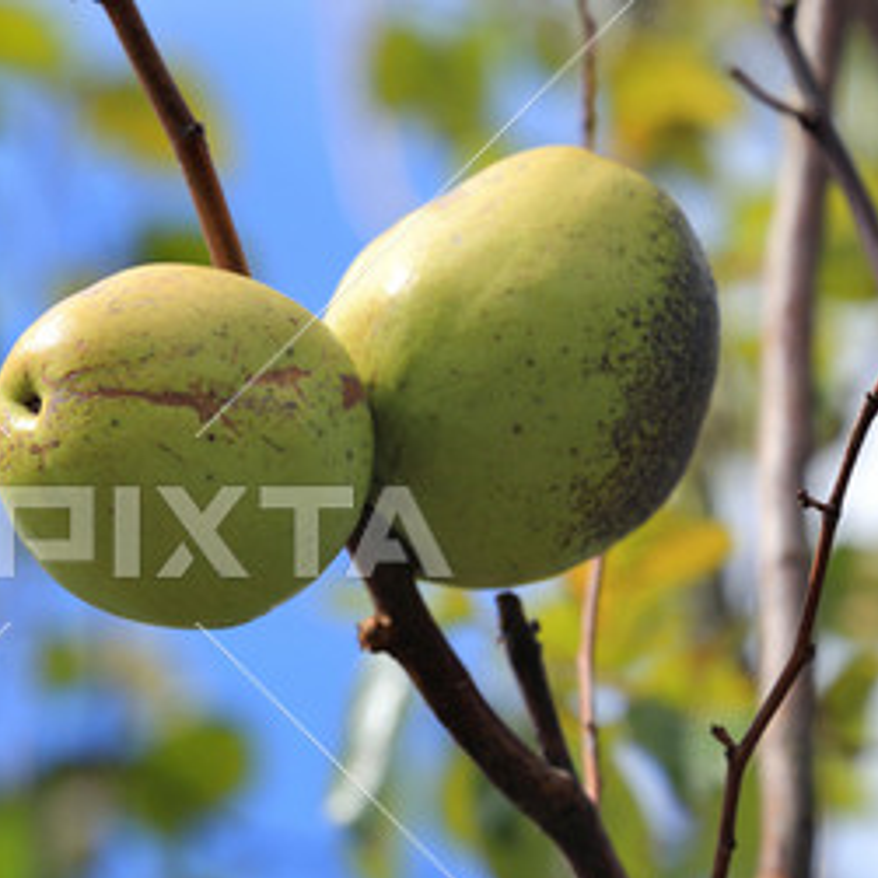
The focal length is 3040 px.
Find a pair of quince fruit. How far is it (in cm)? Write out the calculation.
Location: (372, 400)
Edges: (1, 491), (715, 309)
Size in the image = √((715 - 1)² + (491 - 309)²) = 737 px
Physical size ≈ 15.0 cm
Depth = focal length × physical size / size in the image = 3040 × 15.0 / 737 = 61.9 cm
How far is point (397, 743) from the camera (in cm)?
79.5
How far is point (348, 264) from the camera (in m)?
0.649
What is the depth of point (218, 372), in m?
0.586
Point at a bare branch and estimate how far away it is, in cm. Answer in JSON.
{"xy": [529, 795], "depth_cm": 63.0}
